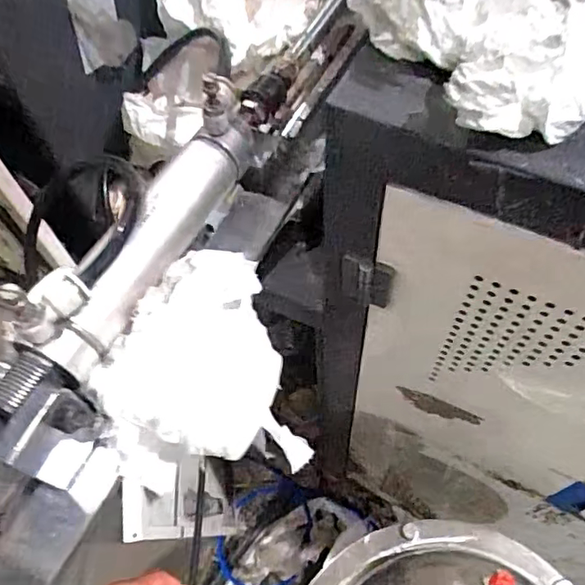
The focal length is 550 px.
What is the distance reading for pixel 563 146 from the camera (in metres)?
0.27

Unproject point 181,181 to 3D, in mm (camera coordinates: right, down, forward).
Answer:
(-59, -59, 304)

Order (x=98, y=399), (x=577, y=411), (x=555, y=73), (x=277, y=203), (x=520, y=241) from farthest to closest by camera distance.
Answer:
(x=577, y=411), (x=277, y=203), (x=520, y=241), (x=98, y=399), (x=555, y=73)

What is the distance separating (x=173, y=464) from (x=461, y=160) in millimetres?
221

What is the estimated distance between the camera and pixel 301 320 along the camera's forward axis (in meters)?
0.53

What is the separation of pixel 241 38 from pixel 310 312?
0.760ft

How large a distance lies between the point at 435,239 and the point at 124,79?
1.069ft

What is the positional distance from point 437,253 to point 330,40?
20.6cm

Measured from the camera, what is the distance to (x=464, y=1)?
0.983 feet

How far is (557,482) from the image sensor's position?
21.80 inches

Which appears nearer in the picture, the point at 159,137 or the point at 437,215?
the point at 437,215

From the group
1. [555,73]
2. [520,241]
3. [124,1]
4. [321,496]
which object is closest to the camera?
[555,73]

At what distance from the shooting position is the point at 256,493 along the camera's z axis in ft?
3.71

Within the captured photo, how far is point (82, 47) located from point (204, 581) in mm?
949

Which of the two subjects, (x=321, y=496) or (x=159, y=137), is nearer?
(x=159, y=137)

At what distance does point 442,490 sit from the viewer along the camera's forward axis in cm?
78.6

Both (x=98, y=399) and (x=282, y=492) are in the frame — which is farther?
(x=282, y=492)

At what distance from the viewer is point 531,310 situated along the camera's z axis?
0.35 m

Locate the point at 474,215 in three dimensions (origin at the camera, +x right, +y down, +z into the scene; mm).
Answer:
(103, -43, 307)

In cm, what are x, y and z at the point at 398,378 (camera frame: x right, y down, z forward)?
(10.6, 8.7, 54.1)

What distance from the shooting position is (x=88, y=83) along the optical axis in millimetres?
488

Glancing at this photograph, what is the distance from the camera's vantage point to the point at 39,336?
243 millimetres

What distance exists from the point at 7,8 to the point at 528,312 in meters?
0.41
